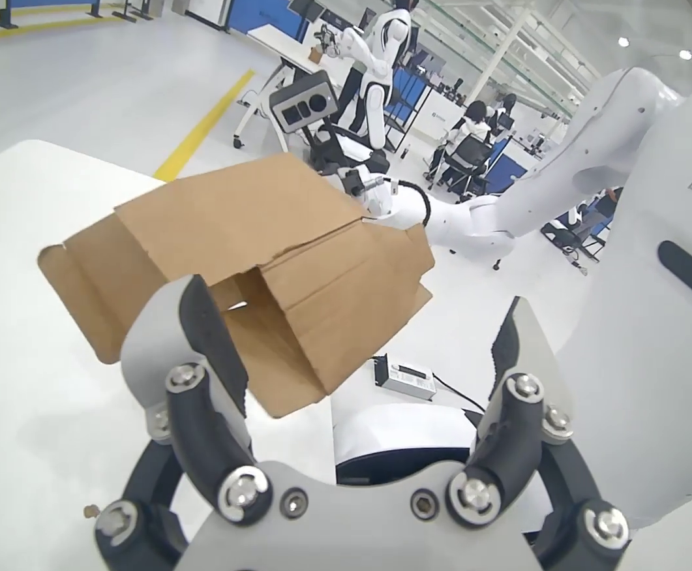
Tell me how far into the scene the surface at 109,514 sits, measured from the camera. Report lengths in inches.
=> Maybe 2.6 in.
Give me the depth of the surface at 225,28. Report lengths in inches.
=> Roughly 181.0 in.
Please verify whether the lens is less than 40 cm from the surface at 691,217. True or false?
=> true
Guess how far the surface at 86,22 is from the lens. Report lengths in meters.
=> 2.821 m, roughly.
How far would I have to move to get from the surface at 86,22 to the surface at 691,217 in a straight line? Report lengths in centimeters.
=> Just about 454.5 cm.
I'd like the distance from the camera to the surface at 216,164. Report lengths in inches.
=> Estimated at 81.4 in.
